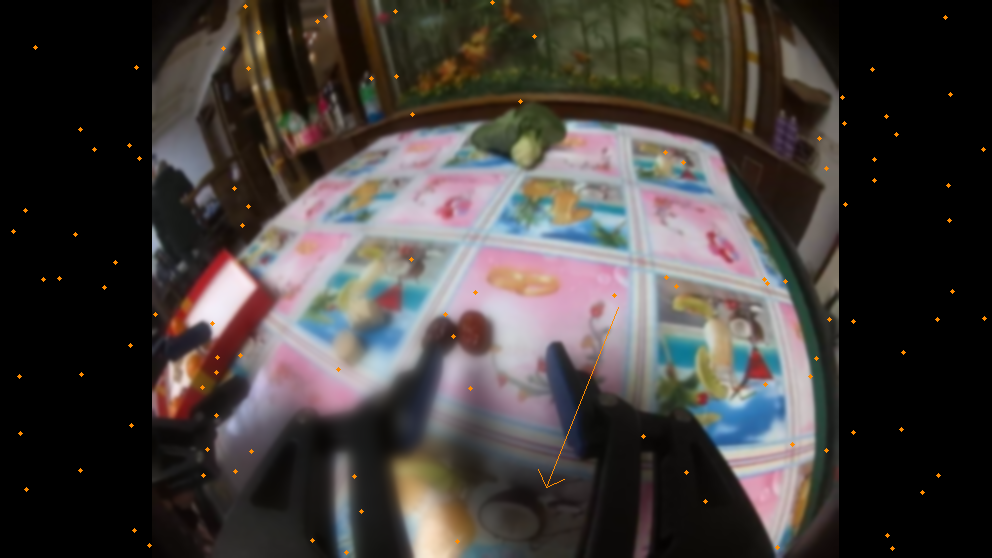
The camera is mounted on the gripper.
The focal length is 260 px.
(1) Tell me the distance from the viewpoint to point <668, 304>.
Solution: 6.2 inches
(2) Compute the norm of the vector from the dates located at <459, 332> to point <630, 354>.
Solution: 4.1 inches
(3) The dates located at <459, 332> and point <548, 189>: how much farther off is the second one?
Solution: 5.0 inches
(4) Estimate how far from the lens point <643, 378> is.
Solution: 5.0 inches
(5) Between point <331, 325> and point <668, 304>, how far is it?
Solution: 10.3 inches
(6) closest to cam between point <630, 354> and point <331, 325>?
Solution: Point <630, 354>
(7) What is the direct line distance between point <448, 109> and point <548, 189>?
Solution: 43.0 inches
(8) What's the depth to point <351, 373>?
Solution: 6.1 inches
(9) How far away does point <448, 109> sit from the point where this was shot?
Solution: 41.4 inches
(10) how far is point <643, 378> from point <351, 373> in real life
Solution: 7.3 inches
